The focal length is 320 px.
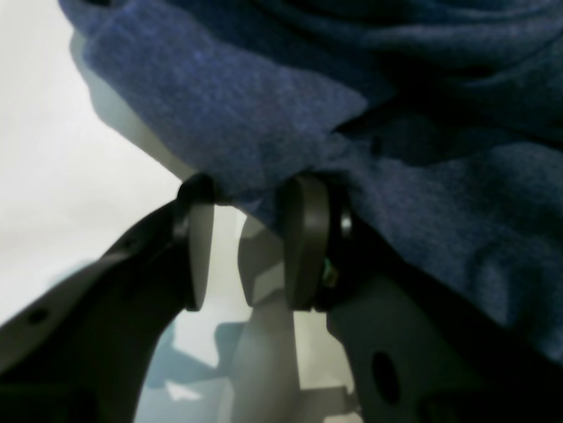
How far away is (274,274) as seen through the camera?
124 mm

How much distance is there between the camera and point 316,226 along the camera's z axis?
3.21 inches

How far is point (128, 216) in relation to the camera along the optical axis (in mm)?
114

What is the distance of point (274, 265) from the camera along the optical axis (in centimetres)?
12.4
